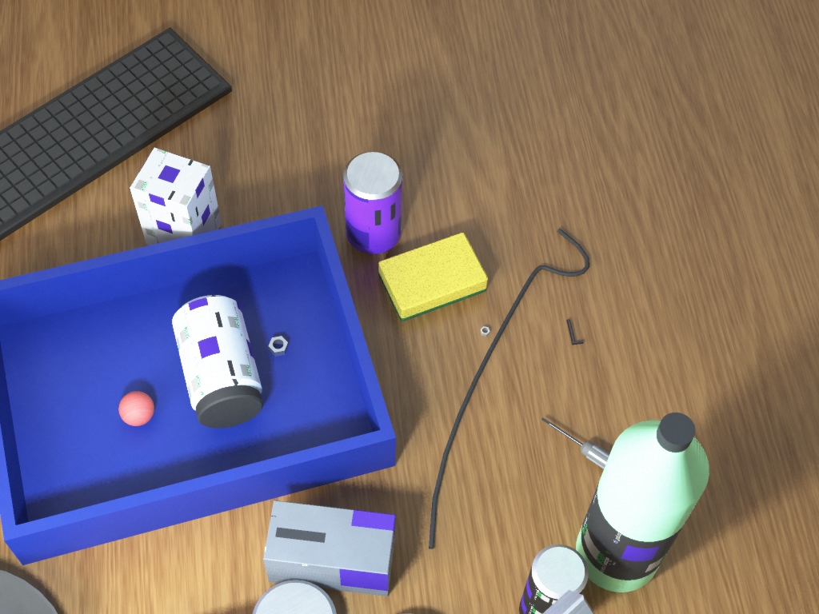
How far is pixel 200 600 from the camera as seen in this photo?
130.4cm

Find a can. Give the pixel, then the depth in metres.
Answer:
[373,202], 1.416 metres

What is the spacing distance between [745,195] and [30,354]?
86.8 centimetres

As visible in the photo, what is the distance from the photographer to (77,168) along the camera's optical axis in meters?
1.55

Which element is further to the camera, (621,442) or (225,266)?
(225,266)

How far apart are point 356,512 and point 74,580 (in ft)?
0.99

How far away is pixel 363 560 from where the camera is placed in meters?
1.25

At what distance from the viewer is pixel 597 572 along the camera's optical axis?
1.29 meters

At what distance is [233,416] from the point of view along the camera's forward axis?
1.37 metres

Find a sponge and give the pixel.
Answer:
(433, 277)

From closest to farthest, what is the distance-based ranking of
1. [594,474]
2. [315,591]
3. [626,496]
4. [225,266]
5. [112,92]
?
[626,496] → [315,591] → [594,474] → [225,266] → [112,92]

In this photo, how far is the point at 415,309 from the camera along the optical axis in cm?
145.7

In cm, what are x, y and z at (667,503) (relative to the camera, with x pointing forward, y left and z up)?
(111.0, -22.4, -17.0)

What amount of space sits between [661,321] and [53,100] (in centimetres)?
79.8

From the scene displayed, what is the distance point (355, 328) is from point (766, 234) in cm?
52.6

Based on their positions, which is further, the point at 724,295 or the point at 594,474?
the point at 724,295

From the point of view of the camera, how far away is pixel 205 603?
130.3 cm

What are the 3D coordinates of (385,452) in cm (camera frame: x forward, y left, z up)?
(134.1, 2.5, -15.2)

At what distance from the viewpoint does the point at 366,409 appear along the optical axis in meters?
1.40
